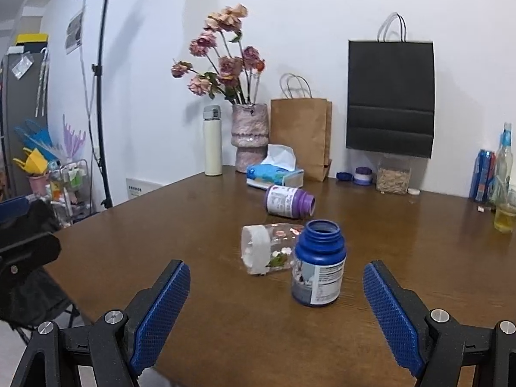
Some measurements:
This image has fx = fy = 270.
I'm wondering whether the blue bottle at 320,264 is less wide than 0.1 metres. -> yes
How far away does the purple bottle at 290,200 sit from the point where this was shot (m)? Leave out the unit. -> 0.535
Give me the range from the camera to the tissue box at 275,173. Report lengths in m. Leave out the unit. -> 0.720
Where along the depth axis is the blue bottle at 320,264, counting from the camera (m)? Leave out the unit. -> 0.283
